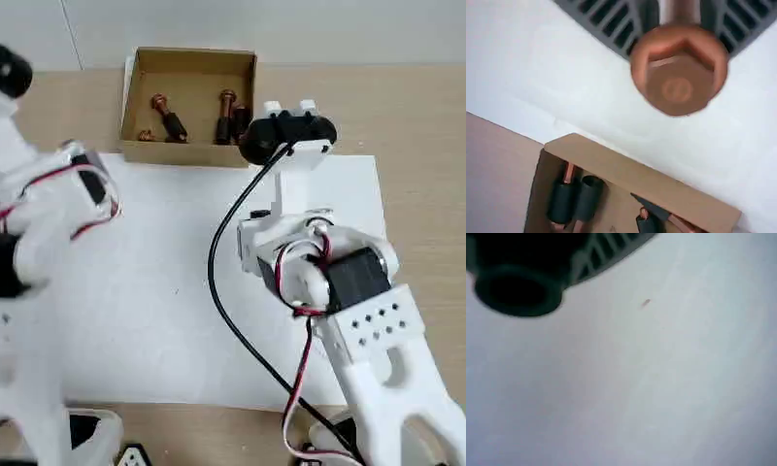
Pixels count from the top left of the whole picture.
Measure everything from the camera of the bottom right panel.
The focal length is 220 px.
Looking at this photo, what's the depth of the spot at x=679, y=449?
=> 24.3 centimeters.
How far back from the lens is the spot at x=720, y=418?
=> 24.3 centimeters.
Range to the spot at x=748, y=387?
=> 24.4 centimeters.
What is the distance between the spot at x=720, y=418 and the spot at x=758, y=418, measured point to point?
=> 3.9 centimeters.
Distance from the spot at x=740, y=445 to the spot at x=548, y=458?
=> 21.9 centimeters.
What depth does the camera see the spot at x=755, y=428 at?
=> 23.4 centimeters.
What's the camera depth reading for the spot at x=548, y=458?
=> 26.5 centimeters.
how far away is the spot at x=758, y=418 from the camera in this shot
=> 23.6 centimeters.
